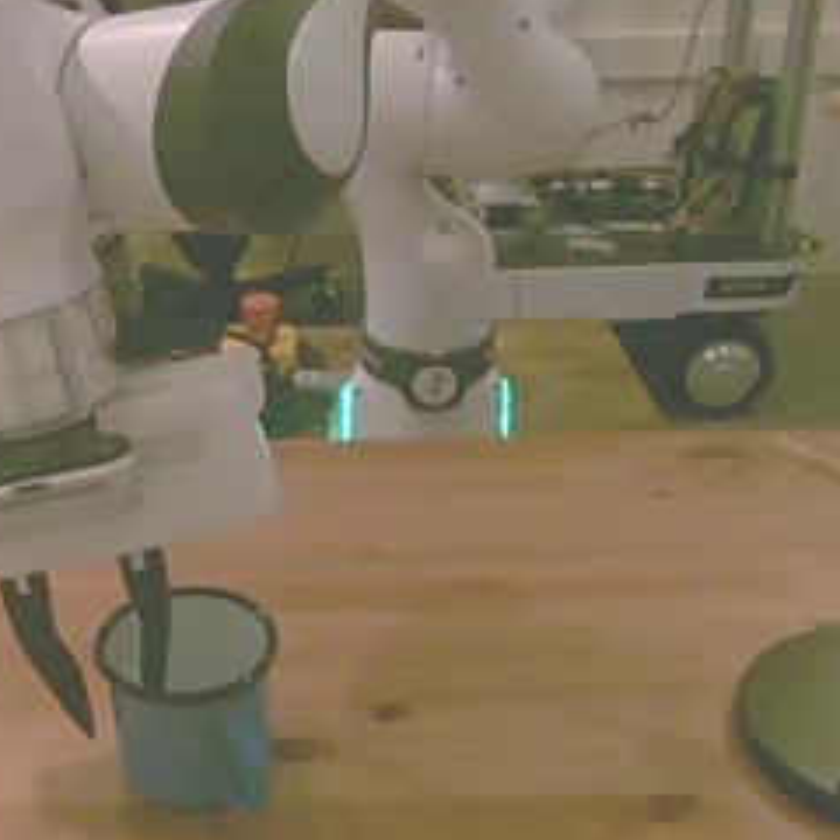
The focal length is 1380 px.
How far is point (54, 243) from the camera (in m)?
0.572
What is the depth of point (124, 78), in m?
0.572
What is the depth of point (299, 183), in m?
0.562
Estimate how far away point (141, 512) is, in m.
0.633
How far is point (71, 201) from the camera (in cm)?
57.9
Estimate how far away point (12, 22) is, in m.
0.542
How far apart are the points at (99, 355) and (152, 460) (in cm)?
5.5
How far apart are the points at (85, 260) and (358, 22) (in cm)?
15.7
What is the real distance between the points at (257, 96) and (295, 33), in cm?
3.3
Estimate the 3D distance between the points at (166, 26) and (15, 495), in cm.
21.3
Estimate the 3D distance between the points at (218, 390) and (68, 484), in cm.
8.1
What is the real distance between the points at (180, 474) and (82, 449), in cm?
4.6
